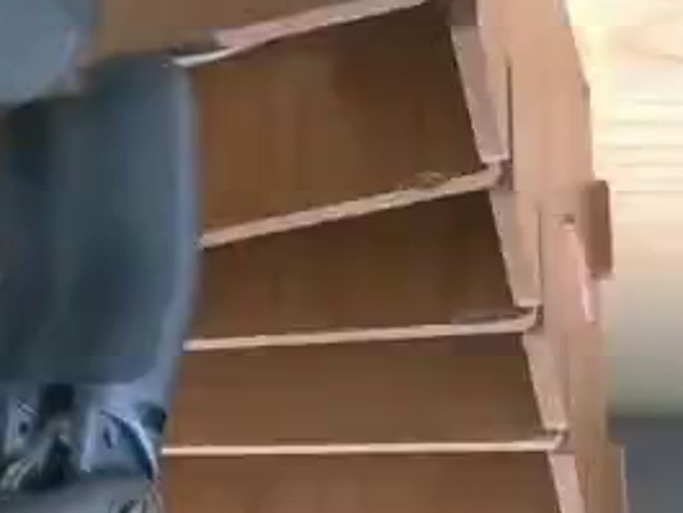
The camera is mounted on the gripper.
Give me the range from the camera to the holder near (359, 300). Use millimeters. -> 183
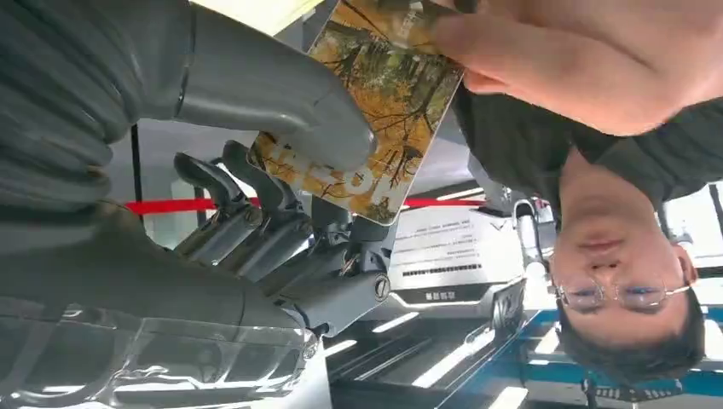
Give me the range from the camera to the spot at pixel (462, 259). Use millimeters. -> 5880
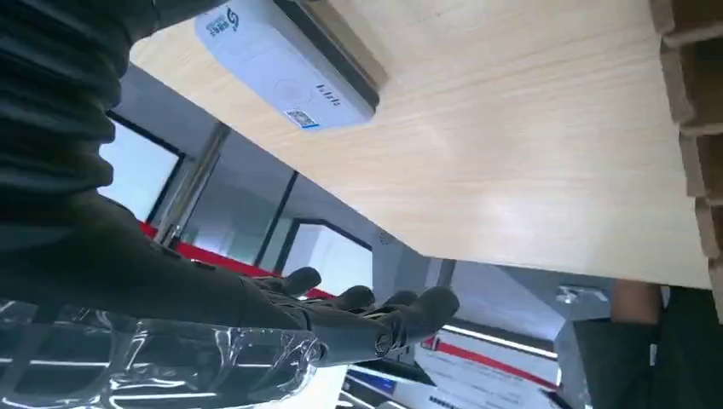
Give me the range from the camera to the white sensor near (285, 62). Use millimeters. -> 244
